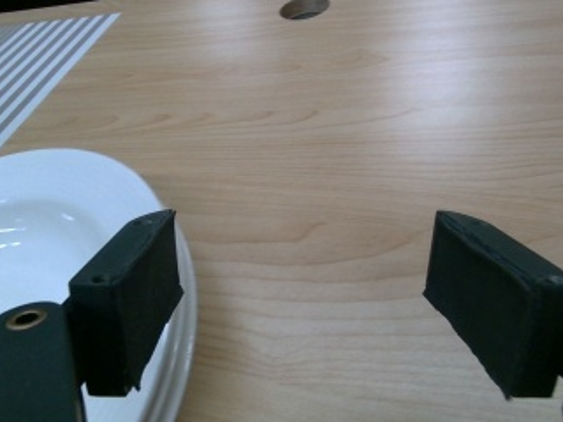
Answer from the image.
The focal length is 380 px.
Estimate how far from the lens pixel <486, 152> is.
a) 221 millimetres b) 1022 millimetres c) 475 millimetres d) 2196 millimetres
a
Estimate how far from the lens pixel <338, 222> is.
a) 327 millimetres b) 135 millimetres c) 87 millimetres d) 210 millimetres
d
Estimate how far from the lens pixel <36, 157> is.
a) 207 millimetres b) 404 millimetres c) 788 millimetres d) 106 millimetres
a
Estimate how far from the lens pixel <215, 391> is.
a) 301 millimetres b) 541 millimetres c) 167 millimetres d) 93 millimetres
c
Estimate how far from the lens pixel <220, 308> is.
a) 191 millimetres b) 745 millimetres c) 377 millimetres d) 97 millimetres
a
